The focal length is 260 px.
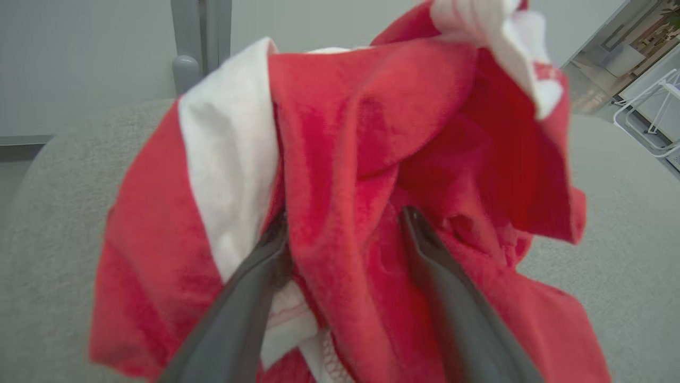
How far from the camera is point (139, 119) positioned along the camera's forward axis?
16.1cm

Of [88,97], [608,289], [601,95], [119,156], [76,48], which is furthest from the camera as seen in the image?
[601,95]

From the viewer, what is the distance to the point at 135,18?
32.9 centimetres

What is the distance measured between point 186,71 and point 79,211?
0.354 meters

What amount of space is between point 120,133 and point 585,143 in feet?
1.724

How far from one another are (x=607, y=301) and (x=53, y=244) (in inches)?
12.79

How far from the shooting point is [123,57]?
36.1cm

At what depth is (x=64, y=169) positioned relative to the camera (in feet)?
0.440

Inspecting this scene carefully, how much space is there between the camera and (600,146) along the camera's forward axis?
14.88 inches

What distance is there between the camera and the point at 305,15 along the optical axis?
0.400 meters

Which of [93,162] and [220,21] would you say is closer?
[93,162]

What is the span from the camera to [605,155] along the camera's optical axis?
0.359 metres

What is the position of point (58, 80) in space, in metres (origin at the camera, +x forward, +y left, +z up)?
(0.350, 0.402, 0.157)

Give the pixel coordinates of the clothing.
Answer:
[340,122]

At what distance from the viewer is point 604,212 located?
0.806 ft

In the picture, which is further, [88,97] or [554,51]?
[554,51]

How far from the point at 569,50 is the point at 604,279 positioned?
0.784 m

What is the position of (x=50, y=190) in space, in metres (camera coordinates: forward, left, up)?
(0.127, 0.149, 0.000)
